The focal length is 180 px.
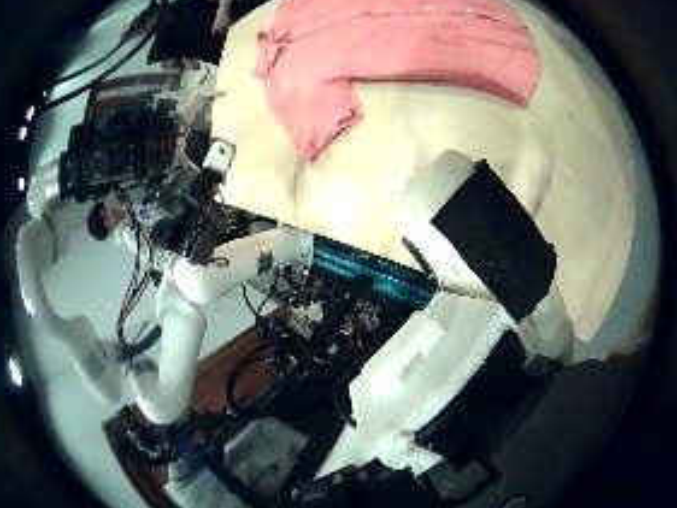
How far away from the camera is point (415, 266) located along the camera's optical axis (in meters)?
0.322

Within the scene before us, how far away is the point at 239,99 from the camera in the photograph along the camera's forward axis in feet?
1.275

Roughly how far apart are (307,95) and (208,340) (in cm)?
187.5

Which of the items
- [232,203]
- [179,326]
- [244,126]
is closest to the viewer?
[179,326]

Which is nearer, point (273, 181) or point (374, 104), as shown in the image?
point (374, 104)

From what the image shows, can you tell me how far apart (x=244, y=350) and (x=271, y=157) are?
1.601m

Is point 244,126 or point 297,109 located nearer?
point 297,109

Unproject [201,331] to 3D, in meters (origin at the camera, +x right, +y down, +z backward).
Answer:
(-0.258, 0.147, -0.271)

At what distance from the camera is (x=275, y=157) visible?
0.399 m

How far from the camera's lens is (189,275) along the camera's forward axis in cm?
25.0

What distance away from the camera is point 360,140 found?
11.59 inches

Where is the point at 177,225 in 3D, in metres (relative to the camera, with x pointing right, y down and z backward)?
(-0.167, -0.031, -0.146)

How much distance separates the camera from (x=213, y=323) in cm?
146.1

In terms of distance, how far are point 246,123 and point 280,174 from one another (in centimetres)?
21.0

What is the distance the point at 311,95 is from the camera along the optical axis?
0.297 metres

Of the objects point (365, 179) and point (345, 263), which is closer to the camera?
point (365, 179)

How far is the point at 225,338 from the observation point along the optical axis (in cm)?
139.4

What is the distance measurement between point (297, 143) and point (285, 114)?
8.9 centimetres

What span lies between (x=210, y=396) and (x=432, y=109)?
6.096ft

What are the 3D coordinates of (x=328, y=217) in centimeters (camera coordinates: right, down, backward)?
(-2.0, -7.7, -38.5)

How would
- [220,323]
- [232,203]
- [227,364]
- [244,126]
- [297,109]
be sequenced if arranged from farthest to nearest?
[220,323] → [227,364] → [232,203] → [244,126] → [297,109]

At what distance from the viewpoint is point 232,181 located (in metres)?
0.522

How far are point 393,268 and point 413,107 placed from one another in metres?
0.319
